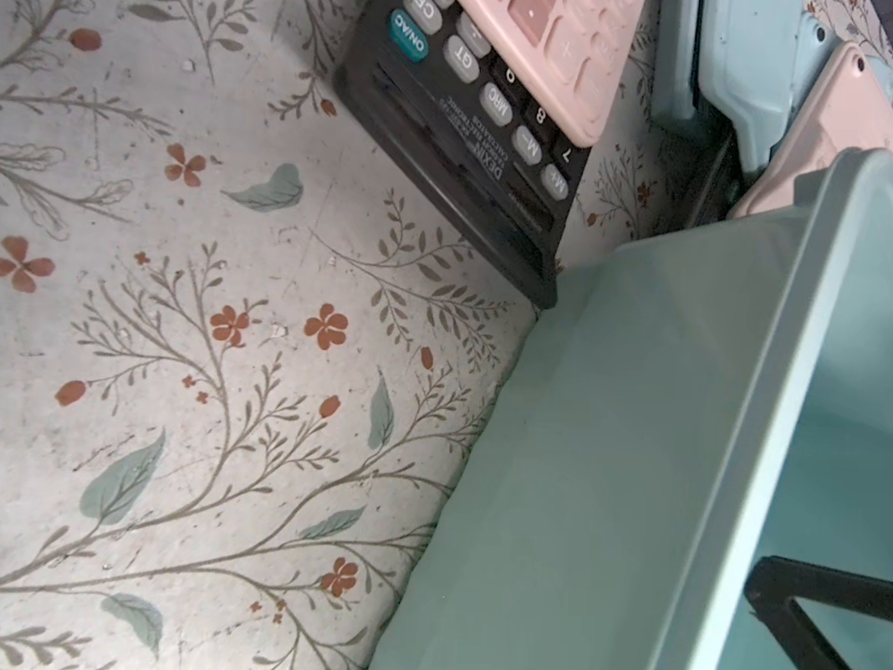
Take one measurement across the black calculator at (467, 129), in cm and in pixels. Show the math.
Actual size ≈ 11.6 cm
Endpoints: (365, 7), (560, 239)
Size in the image = √((560 - 365)² + (239 - 7)²) = 303 px
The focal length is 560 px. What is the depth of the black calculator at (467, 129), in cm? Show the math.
Distance = focal length · actual size / size in the image = 560 · 11.6 / 303 = 21.4 cm
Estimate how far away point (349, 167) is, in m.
0.220
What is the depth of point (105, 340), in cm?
17.4
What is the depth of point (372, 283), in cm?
23.0
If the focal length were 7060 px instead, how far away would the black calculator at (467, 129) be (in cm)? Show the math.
Distance = focal length · actual size / size in the image = 7060 · 11.6 / 303 = 270.3 cm
